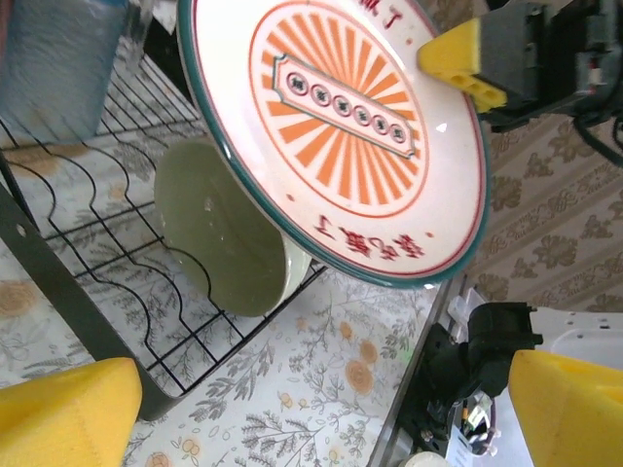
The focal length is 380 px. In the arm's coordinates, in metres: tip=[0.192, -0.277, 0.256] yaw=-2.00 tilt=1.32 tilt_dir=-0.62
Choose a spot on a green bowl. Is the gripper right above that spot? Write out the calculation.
Green bowl: at (220, 243)
Where the gripper would land: below the picture
Gap right in the picture ≈ 0.020 m
Gap up in the picture ≈ 0.207 m
Picture right, in the arm's axes = (cos(yaw), sin(yaw)) = (cos(-2.00), sin(-2.00)) = (-0.416, -0.909)
Picture up, in the arm's axes = (-sin(yaw), cos(yaw)) = (0.909, -0.416)
Move = gap right · picture right + gap up · picture up = 0.020 · (-0.416, -0.909) + 0.207 · (0.909, -0.416) = (0.180, -0.104) m
New position = tip + move = (0.192, -0.277) + (0.180, -0.104) = (0.372, -0.381) m
Distance to move = √(0.180² + (-0.104)²) = 0.208 m
Lined up (within 0.02 m)? 0.208 ≥ 0.02, so no
